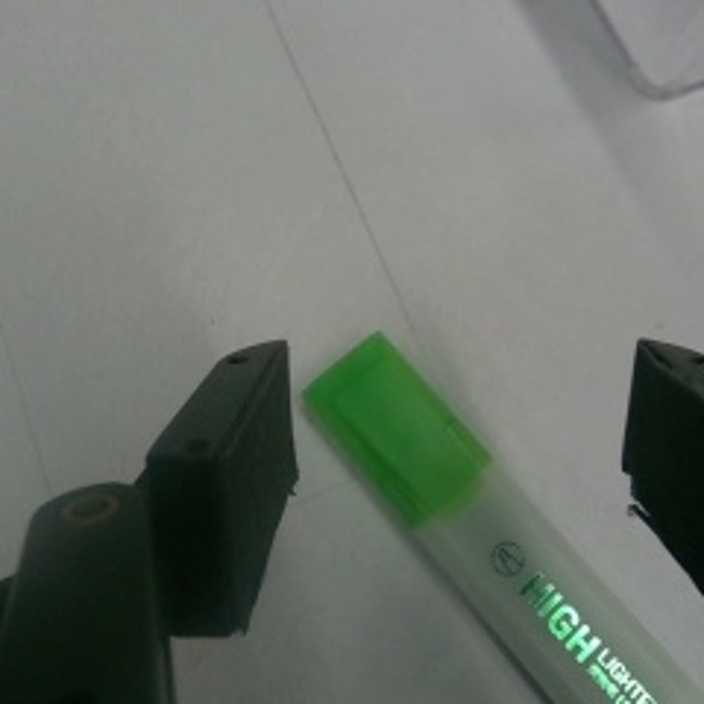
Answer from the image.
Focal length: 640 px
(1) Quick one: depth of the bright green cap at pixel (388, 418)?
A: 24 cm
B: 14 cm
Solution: B
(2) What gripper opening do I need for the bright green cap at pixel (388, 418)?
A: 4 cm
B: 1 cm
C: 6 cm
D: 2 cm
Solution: D
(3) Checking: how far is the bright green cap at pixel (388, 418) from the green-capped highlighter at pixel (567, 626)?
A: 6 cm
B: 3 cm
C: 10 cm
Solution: A
